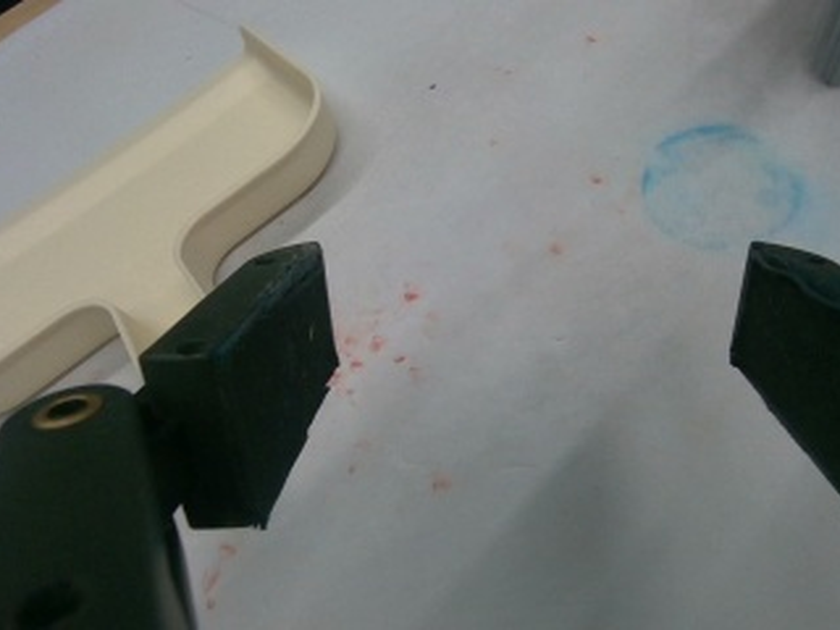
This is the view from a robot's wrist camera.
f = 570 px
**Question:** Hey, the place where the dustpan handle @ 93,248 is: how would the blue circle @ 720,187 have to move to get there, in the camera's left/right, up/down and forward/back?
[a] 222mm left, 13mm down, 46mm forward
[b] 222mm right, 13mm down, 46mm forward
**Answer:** [a]

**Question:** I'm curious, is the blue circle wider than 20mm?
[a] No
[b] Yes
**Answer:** [b]

